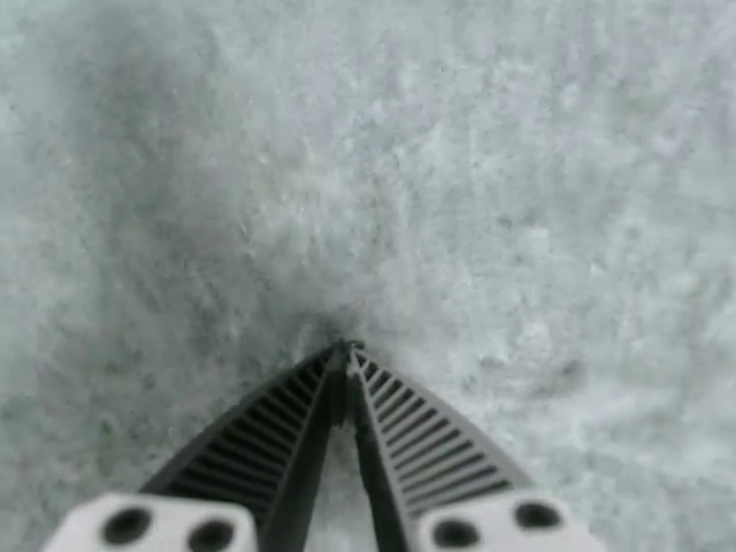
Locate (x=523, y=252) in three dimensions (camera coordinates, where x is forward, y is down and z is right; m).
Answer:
(0.134, -0.006, 0.040)

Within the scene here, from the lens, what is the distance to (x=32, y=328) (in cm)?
14.5

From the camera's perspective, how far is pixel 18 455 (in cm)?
13.8

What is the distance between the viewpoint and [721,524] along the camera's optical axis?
11.8 cm

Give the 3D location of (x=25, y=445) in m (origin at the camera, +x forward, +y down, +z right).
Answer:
(0.138, 0.045, -0.091)

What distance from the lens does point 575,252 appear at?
0.13 m

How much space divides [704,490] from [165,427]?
5.19 inches

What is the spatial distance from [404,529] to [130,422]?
9.2cm

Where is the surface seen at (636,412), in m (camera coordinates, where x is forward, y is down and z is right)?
(0.125, 0.033, 0.064)

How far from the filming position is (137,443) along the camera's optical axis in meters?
0.14

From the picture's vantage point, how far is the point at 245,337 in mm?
138

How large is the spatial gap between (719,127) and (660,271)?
0.137 feet

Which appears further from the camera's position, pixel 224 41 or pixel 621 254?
pixel 224 41

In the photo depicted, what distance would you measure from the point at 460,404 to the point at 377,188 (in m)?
0.06

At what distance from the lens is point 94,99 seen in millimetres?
157

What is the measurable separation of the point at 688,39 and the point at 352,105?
0.09 m

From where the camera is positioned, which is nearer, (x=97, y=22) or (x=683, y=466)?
(x=683, y=466)

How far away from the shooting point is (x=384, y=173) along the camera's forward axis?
0.14m

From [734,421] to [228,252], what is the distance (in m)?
0.13

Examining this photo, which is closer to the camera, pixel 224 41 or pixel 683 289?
pixel 683 289

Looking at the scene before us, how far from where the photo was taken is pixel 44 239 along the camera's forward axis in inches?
5.89
